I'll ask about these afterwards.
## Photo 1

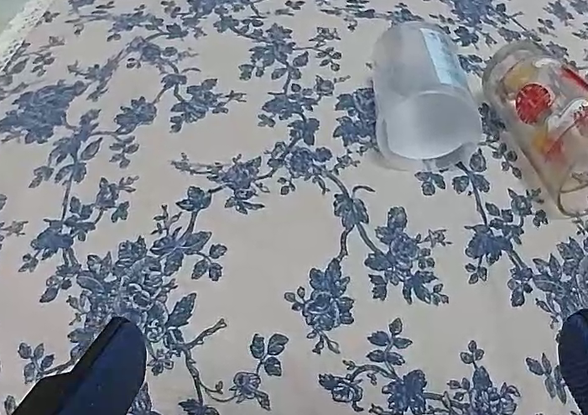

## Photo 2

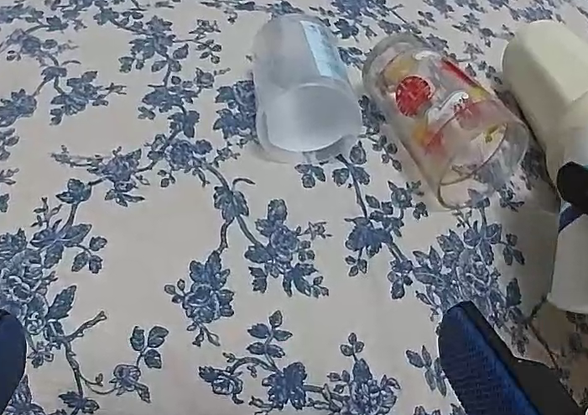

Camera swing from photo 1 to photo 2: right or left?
right
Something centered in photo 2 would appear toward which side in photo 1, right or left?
right
